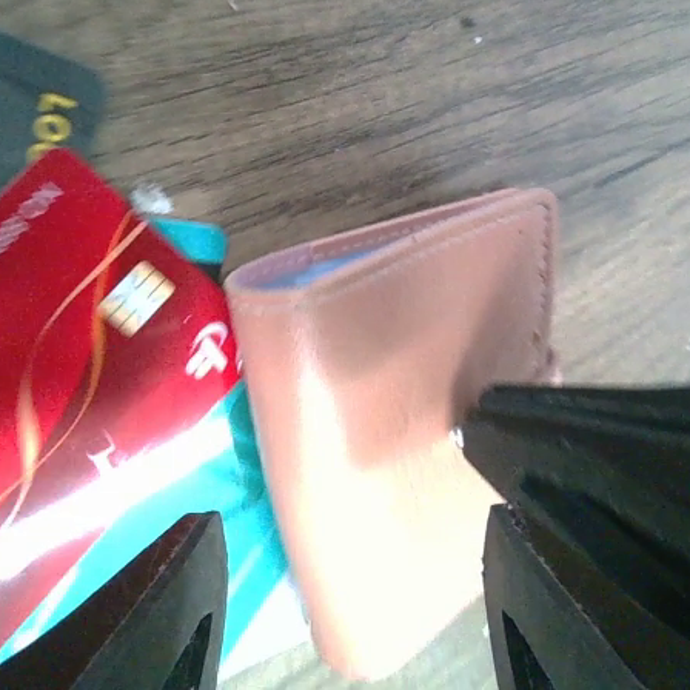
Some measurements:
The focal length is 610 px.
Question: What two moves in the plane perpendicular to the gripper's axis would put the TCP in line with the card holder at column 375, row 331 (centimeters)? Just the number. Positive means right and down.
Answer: [0.3, -2.3]

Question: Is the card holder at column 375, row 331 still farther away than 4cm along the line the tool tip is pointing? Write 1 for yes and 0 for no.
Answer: 0

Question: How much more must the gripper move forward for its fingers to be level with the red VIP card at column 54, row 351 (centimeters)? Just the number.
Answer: 1.9

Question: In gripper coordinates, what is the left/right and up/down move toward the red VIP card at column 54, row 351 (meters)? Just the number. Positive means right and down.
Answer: [-0.051, -0.025]

